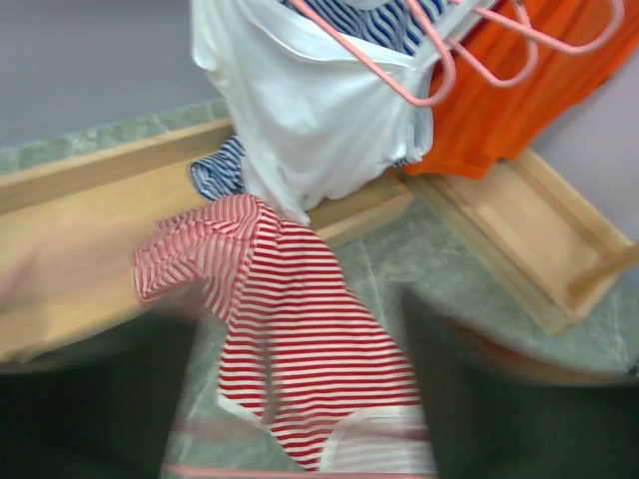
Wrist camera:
In the photo, the white fabric at (320,125) appears, relative to the orange garment at (486,124), more to the left.
direction to move the striped cloth at (270,273) to reach the orange garment at (486,124), left or right: right
Sliding the white fabric at (320,125) over to the striped cloth at (270,273) would move it in the image in this vertical direction: down.
The striped cloth at (270,273) is the target; the vertical direction the orange garment at (486,124) needs to travel in the image is down.
